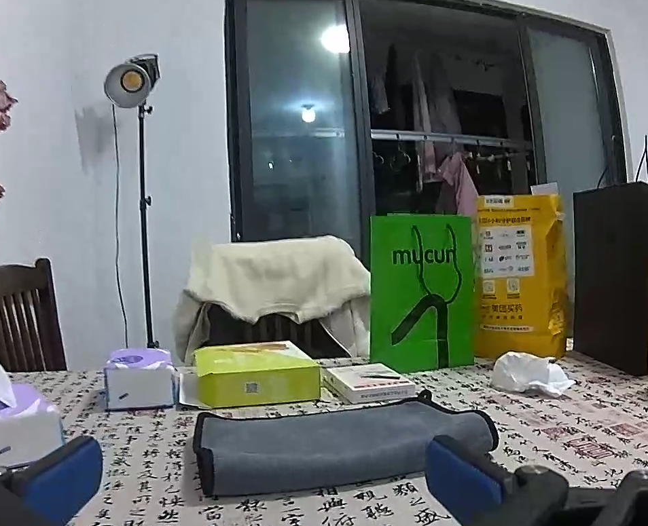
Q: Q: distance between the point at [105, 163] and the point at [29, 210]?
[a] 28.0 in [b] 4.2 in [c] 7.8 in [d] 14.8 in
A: [a] 28.0 in
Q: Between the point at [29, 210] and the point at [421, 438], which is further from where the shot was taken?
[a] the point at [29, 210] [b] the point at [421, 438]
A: [a] the point at [29, 210]
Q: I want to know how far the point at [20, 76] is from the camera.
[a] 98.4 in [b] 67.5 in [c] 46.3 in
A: [c] 46.3 in
